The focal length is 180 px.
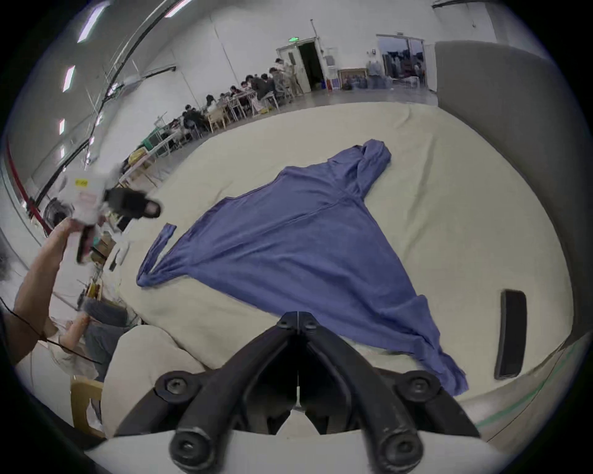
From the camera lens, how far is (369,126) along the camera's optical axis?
599mm

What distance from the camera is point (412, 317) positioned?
19.1cm

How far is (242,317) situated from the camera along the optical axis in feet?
0.89

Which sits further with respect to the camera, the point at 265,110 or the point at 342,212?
the point at 265,110

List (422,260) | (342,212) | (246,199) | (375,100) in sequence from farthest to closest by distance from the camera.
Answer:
(375,100) > (246,199) > (342,212) > (422,260)

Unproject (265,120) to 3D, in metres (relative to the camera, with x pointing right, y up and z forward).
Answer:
(-0.236, 0.878, 1.124)

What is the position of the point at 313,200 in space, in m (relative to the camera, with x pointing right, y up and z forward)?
(0.038, 0.084, 0.392)

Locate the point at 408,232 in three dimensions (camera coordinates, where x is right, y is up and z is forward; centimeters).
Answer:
(20.3, 0.9, 27.7)

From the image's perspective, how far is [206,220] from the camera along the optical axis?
0.46 m

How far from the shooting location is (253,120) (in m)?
3.73

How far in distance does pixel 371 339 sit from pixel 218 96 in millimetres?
8733

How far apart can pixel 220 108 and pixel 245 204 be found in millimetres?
5507

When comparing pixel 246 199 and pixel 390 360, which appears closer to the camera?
pixel 390 360

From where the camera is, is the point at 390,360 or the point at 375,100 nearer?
the point at 390,360

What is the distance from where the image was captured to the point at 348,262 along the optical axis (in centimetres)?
27.5

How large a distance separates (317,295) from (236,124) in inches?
209.54

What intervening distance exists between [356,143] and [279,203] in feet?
1.18

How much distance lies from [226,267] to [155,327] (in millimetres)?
233

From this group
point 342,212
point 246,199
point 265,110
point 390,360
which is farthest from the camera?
point 265,110

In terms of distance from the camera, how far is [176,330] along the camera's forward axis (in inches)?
10.89

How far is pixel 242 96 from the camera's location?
3550mm

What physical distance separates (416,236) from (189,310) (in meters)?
0.46

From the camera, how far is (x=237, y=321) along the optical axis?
267mm
